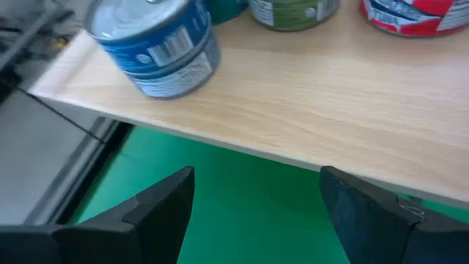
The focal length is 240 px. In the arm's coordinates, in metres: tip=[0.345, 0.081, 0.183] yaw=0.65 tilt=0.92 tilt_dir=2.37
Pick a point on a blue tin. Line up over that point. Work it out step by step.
Blue tin: at (153, 48)
Going straight down, the gripper lands at: (280, 237)
Gap right in the image ≈ -0.062 m
Gap up in the image ≈ 0.087 m
Image right, in the arm's axes = (cos(yaw), sin(yaw)) = (cos(0.65), sin(0.65)) = (0.796, 0.605)
Image up, in the arm's axes = (-sin(yaw), cos(yaw)) = (-0.605, 0.796)
Move = gap right * image right + gap up * image up = -0.062 * (0.796, 0.605) + 0.087 * (-0.605, 0.796) = (-0.102, 0.032) m
Target = tip + move = (0.345, 0.081) + (-0.102, 0.032) = (0.243, 0.113) m
Distance to move = sqrt((-0.102)^2 + 0.032^2) = 0.107 m
Lined up to begin with (within 0.02 m)? 0.107 >= 0.02, so no
